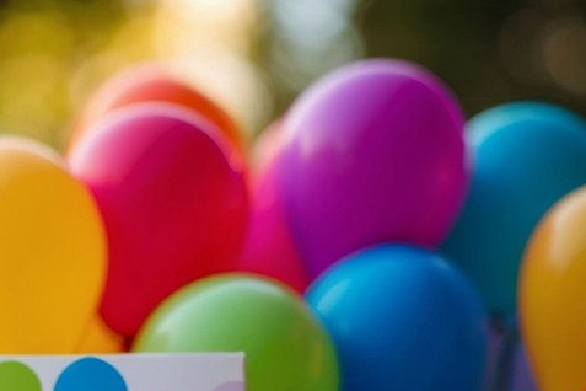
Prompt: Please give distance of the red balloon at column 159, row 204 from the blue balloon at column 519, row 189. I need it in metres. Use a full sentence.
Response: The straight-line distance between the red balloon at column 159, row 204 and the blue balloon at column 519, row 189 is 0.45 m.

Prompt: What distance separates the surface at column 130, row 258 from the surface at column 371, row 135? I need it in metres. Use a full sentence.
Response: The distance from the surface at column 130, row 258 to the surface at column 371, row 135 is 0.29 m.

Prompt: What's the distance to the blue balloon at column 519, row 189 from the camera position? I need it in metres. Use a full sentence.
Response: The camera sees the blue balloon at column 519, row 189 at a depth of 2.38 m.

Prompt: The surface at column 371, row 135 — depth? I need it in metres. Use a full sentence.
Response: The picture puts the surface at column 371, row 135 at a depth of 2.26 m.

